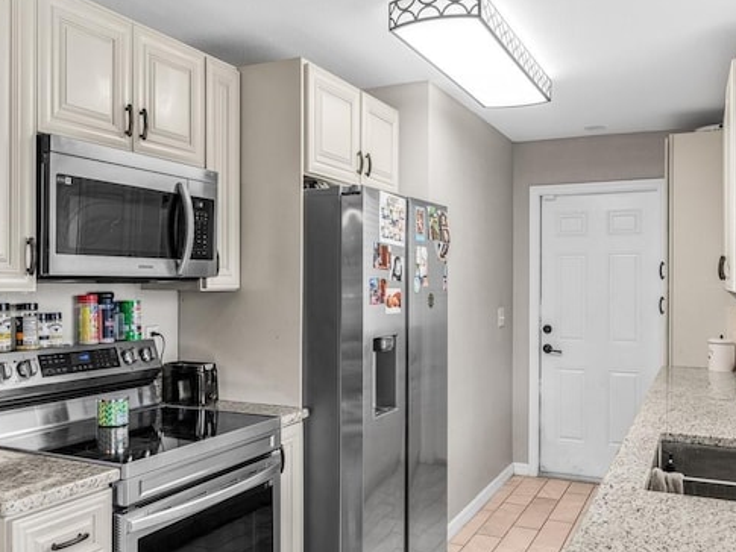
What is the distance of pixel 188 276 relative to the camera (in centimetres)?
249

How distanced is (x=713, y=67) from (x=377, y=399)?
7.28 ft

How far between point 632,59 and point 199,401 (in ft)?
7.93

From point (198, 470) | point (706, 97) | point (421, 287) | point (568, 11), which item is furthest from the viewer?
point (706, 97)

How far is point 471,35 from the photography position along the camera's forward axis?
2500 mm

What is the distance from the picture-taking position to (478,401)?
14.2 ft

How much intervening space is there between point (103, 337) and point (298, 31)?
1.41 metres

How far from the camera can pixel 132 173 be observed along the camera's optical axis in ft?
7.39

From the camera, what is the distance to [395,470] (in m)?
2.92

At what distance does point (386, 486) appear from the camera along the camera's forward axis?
112 inches

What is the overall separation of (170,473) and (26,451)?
0.41 m

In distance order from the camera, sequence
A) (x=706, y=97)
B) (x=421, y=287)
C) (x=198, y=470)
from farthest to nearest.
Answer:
1. (x=706, y=97)
2. (x=421, y=287)
3. (x=198, y=470)

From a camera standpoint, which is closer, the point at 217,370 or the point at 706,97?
the point at 217,370

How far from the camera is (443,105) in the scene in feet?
12.3

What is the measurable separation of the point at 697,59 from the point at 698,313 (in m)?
1.44

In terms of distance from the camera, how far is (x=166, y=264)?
239 cm

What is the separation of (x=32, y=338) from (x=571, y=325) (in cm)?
370

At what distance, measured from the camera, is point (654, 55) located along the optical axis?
10.3ft

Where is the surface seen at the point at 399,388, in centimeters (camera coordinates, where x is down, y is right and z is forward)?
(48, 14, 298)

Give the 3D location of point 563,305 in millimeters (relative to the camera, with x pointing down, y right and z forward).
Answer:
(211, 1396, 4997)

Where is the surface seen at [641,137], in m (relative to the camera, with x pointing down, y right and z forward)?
(-0.94, 1.85, 4.76)

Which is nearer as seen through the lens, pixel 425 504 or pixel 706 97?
pixel 425 504
